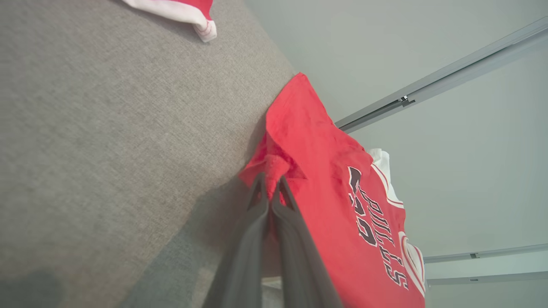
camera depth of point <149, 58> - 141 millimetres
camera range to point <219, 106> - 173 millimetres
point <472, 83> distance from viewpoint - 555 millimetres
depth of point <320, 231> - 179 millimetres
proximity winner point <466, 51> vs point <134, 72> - point <134, 72>
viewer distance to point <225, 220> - 145 millimetres
